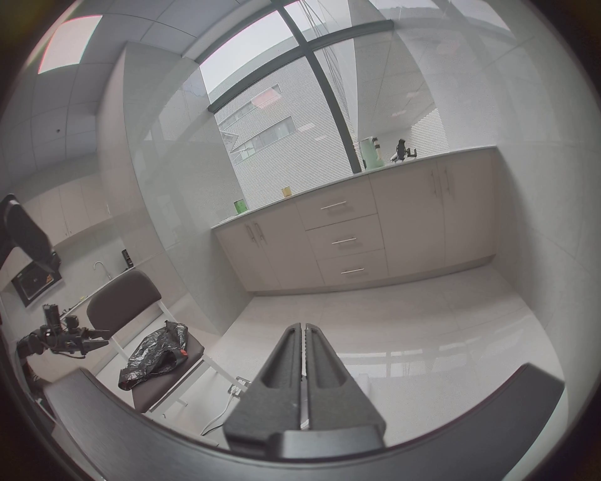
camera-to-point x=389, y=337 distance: 27.5 inches
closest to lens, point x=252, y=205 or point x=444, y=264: point x=444, y=264
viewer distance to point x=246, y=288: 57.9 inches
